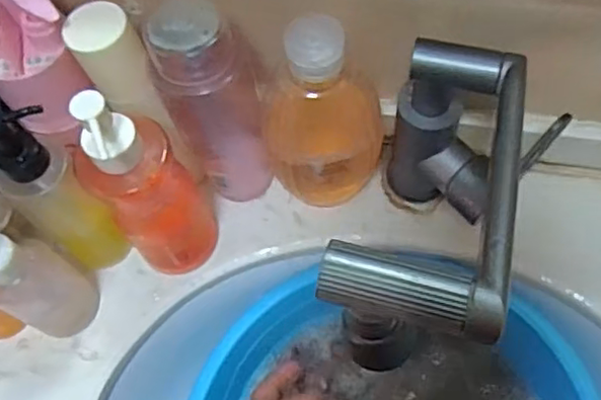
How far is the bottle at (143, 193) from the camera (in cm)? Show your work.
Endpoints: (72, 96), (209, 257)
Actual span ≈ 14.0 cm
Apparent span = √((209 − 72)² + (257 − 96)²) = 211 px
Focal length ≈ 640 px
Depth = focal length × actual span / apparent span = 640 × 14.0 / 211 = 42.5 cm
